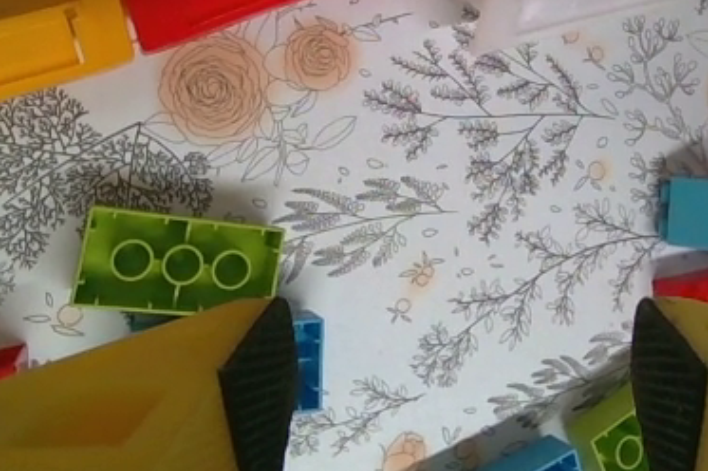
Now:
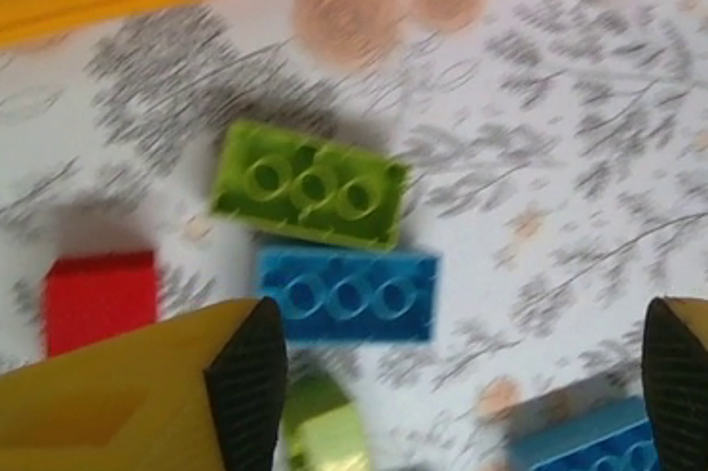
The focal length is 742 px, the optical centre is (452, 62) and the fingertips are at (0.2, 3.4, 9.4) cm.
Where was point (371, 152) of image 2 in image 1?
[248, 220]
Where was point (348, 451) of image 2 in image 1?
out of view
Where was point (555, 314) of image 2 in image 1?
[458, 362]
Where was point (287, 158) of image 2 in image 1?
[153, 237]
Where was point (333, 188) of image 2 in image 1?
[205, 262]
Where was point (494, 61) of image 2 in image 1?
[372, 114]
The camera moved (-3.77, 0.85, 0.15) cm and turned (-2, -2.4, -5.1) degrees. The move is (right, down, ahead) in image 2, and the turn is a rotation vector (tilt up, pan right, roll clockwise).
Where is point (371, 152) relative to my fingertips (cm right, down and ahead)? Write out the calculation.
Same point in image 1: (248, 220)
Lens distortion: small
Corrected for the turn = (248, 220) rotated by (2, 2.4, 5.1) degrees = (270, 175)
Disparity in x = 270 - 371 = -101 px
Pixels from centre = 270 - 452 = -182 px
Depth = (focal length * move right - pixels from centre * move ahead) / disparity = (742 * (-3.77) - (-182) * 0.15) / (-101) = (-2797.34 - (-27.3)) / (-101) = -2770.04 / (-101) = 27.4 cm
Right of the camera = (x - centre x) * depth / focal length = (371 - 452) * 27.4 / 742 = -3.0 cm
Down from the camera = (y - centre y) * depth / focal length = (152 - 62) * 27.4 / 742 = 3.3 cm
From the fingertips = (right, down, depth) - fingertips = (-3.0, 3.3, 27.4) - (0.2, 3.4, 9.4) = (-3.2, -0.1, 18.0) cm
Between the fingers? no
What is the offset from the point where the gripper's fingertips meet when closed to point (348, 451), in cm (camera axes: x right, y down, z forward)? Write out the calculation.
Same point in image 1: out of view, so can't triangulate
Depth ≈ 23.7 cm
Right of the camera = (x - centre x) * depth / focal length = (348 - 452) * 23.7 / 742 = -3.3 cm
Down from the camera = (y - centre y) * depth / focal length = (451 - 62) * 23.7 / 742 = 12.4 cm
From the fingertips = (right, down, depth) - fingertips = (-3.3, 12.4, 23.7) - (0.2, 3.4, 9.4) = (-3.5, 9.0, 14.3) cm
Between the fingers? no
